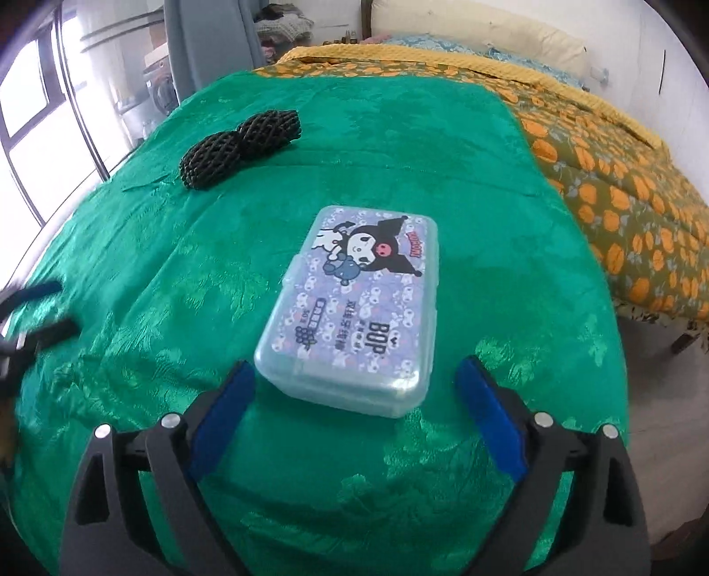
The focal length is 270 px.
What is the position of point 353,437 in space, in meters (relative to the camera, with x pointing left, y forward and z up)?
(0.000, 0.095, -0.055)

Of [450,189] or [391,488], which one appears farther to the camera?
[450,189]

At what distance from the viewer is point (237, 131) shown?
0.206m

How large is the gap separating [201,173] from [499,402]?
25.9 cm

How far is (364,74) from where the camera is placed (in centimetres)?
51.2

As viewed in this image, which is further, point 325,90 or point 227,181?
point 325,90

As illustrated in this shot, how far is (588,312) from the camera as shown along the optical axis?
0.115 metres

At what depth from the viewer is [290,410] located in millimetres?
102

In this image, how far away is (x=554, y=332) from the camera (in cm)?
11.3

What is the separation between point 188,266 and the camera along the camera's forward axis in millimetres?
154

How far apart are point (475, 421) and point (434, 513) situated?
40 mm

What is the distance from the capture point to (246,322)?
0.128m

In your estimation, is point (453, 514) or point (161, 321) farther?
point (161, 321)

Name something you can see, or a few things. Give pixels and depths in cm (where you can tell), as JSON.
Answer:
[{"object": "clear plastic box", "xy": [354, 310]}, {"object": "pillow", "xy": [477, 35]}, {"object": "floor", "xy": [656, 389]}, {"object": "green bedspread", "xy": [399, 142], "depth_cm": 24.1}, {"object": "grey curtain", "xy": [208, 40]}, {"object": "orange-patterned quilt", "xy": [621, 176]}]

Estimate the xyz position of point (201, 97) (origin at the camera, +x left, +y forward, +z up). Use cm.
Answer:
(32.2, 39.7, 41.3)

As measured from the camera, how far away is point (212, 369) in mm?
113

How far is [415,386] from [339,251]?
0.062 metres

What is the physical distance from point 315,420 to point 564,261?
17.5cm
